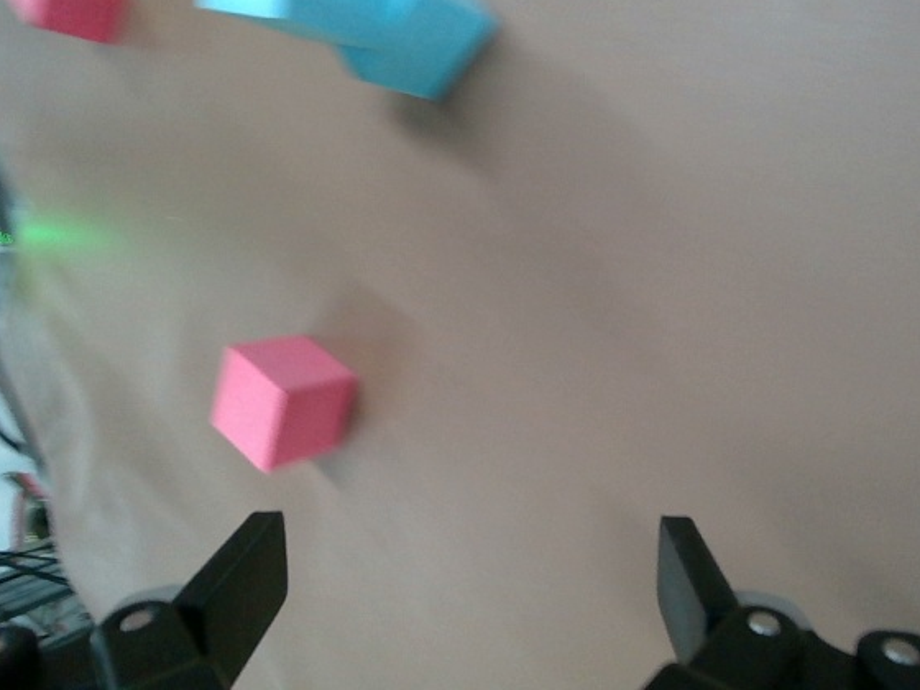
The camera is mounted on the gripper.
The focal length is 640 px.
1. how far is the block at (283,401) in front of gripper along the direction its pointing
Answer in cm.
21.4 cm
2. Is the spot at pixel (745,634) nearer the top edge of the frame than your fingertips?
no
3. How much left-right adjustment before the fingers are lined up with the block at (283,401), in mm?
128 mm to the left
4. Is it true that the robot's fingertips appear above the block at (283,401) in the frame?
no
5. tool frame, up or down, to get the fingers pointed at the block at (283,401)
down
